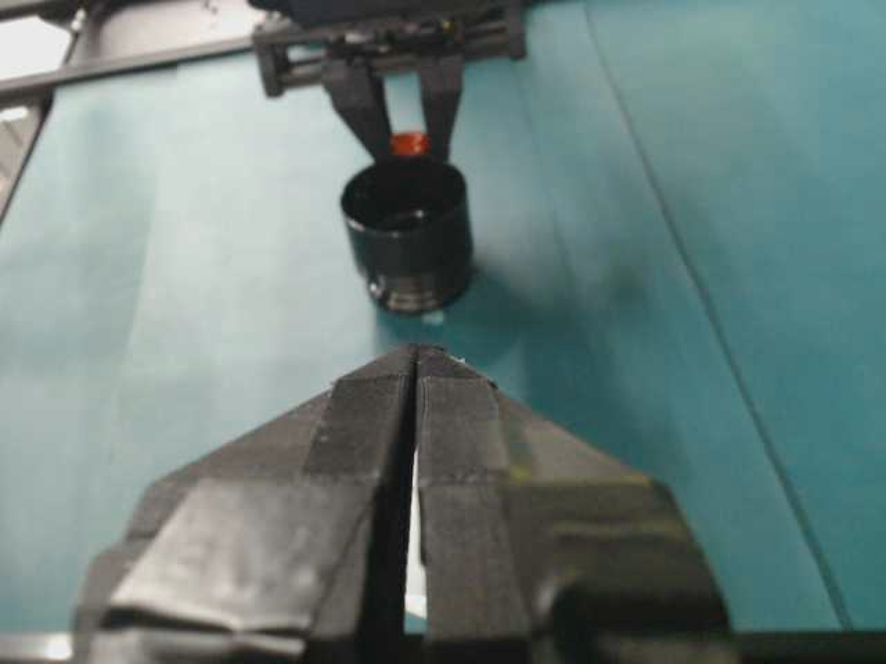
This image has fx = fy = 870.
The holder has a width of 67mm.
The holder has a depth from the camera of 456mm.
